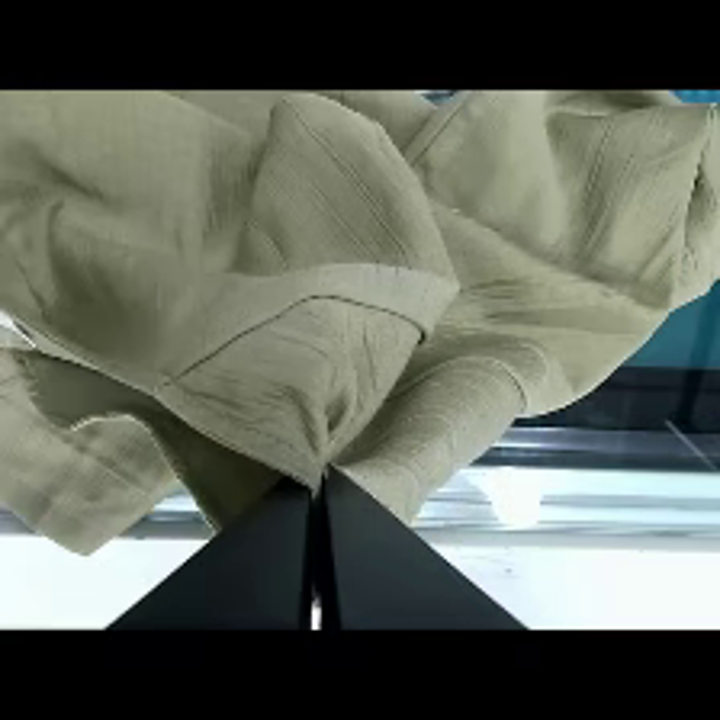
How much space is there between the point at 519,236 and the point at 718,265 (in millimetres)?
93

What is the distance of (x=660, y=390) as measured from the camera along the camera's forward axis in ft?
1.241

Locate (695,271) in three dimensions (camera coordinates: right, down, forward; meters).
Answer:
(0.166, -0.056, 0.320)

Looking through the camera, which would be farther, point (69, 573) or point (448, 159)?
point (69, 573)

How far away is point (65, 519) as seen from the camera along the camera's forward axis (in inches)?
15.28

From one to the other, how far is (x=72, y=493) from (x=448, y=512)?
0.660 feet

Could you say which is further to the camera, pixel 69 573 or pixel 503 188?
pixel 69 573

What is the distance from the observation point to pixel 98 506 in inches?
15.15

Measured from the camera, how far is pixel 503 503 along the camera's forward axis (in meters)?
0.402

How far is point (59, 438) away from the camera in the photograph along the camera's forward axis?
1.248 feet

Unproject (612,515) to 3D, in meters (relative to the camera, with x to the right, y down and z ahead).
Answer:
(0.165, 0.064, 0.405)

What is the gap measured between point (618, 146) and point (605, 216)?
2.8cm

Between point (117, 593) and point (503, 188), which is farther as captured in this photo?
point (117, 593)

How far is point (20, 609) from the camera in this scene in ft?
1.393

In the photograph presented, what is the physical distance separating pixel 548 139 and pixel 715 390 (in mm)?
169

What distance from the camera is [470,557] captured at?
0.413 m

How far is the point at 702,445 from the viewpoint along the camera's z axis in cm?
39.0

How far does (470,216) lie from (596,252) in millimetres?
57

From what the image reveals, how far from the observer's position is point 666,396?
1.245 ft

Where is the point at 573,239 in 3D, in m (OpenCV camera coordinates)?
(0.110, -0.068, 0.312)

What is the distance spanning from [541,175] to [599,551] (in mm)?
219
